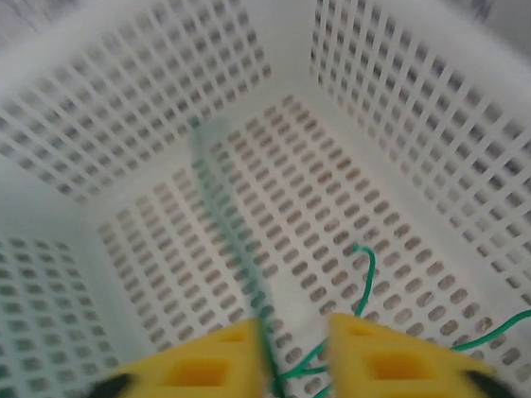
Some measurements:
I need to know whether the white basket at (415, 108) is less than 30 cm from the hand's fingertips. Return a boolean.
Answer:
true
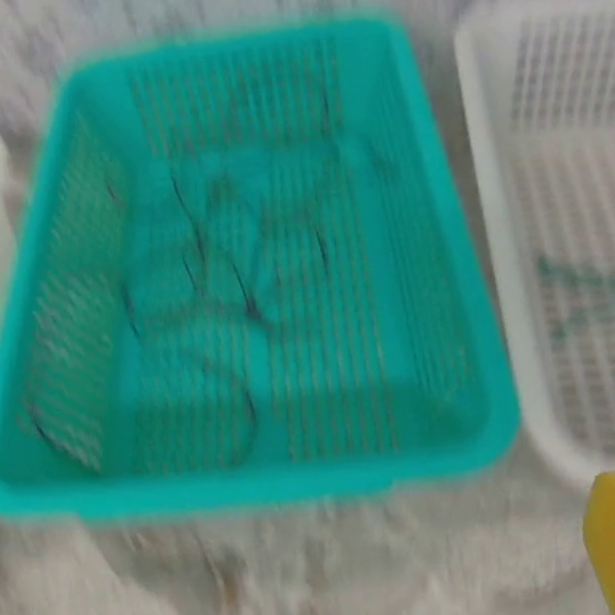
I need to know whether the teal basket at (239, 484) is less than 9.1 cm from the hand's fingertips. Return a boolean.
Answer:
false
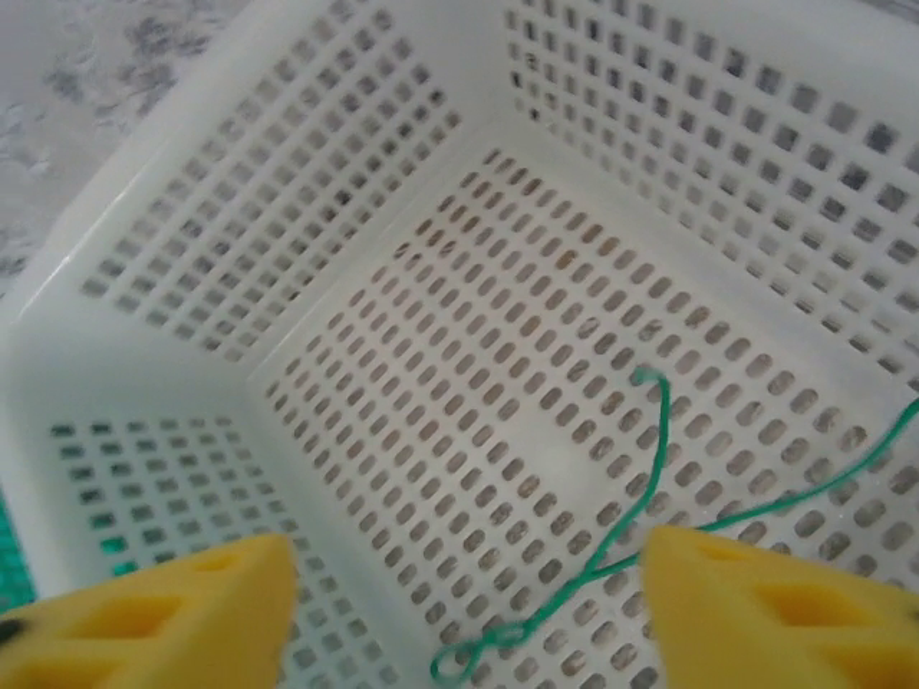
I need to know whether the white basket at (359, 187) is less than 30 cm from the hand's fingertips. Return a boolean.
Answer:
true
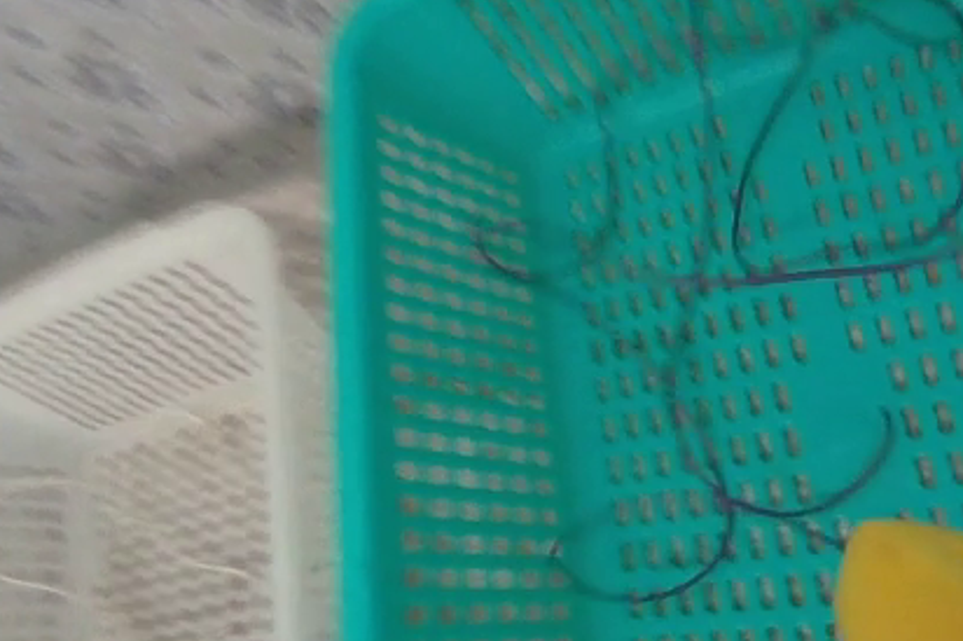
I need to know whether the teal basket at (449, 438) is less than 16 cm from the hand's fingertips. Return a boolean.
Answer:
false
